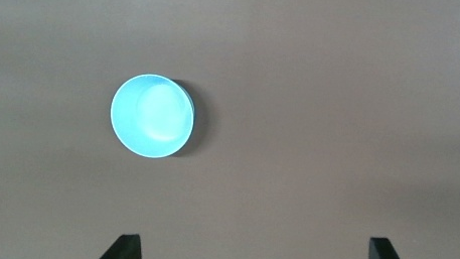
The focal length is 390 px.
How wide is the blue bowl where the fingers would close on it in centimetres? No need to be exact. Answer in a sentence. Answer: The width of the blue bowl is 12 cm.
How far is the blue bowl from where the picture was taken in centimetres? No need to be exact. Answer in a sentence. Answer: The camera sees the blue bowl at a depth of 58 cm.
